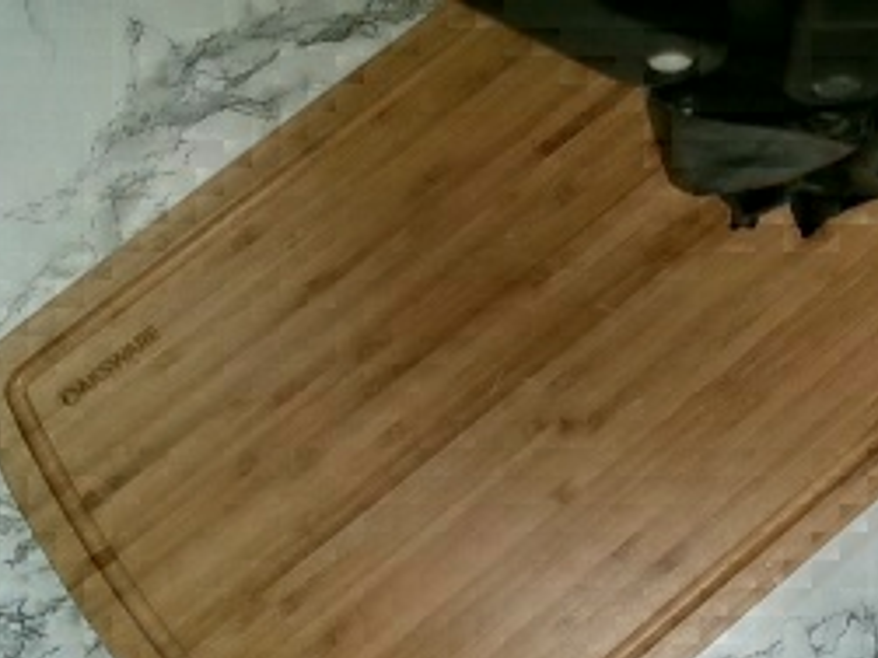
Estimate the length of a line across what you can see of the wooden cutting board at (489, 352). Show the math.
Physical size ~ 29.4 cm
Edges: (290, 122), (726, 624)
Size in the image = sqrt((726 - 290)**2 + (624 - 122)**2) = 665 px
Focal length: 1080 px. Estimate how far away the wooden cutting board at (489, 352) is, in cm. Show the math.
Depth = focal length * physical size / size in the image = 1080 * 29.4 / 665 = 47.7 cm
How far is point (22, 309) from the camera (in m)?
0.482
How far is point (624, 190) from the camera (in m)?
0.482
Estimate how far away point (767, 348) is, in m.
0.470
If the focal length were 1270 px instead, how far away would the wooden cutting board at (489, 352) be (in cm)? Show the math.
Depth = focal length * physical size / size in the image = 1270 * 29.4 / 665 = 56.1 cm
